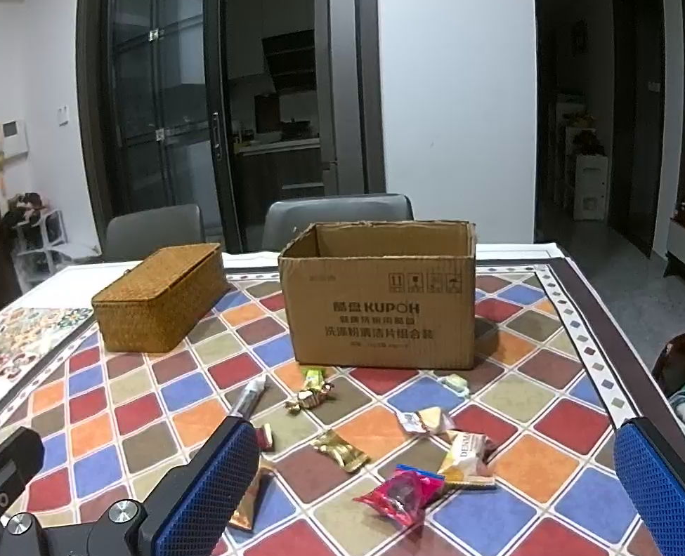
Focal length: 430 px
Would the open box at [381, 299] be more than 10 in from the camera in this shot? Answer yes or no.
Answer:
yes
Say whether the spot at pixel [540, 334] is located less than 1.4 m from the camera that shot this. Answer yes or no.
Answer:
yes
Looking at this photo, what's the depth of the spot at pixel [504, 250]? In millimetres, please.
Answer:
~874 mm
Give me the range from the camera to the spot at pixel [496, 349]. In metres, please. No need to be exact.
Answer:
~0.54 m
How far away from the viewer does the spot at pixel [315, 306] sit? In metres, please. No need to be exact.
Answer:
~0.52 m
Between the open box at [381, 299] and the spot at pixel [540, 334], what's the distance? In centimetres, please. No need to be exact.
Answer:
~24 cm
